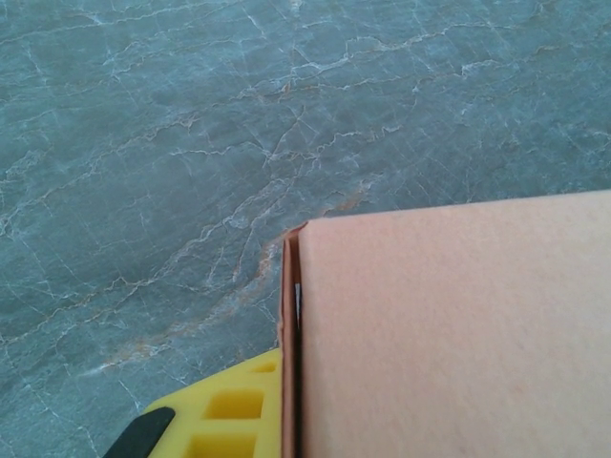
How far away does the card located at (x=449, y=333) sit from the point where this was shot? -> 4.9 centimetres or so.
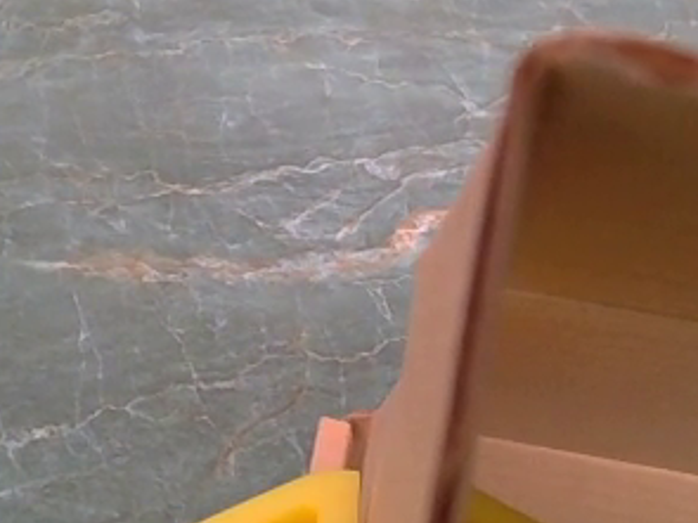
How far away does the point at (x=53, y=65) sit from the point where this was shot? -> 28.9 centimetres or so.
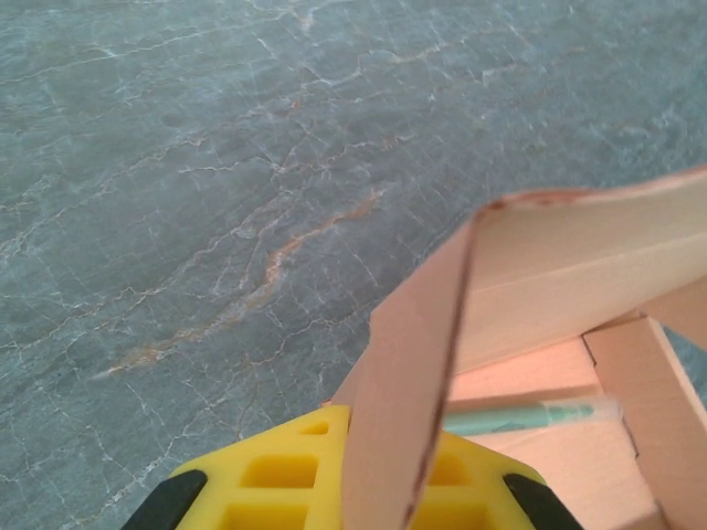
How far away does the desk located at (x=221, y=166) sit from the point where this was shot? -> 25.9 centimetres or so.
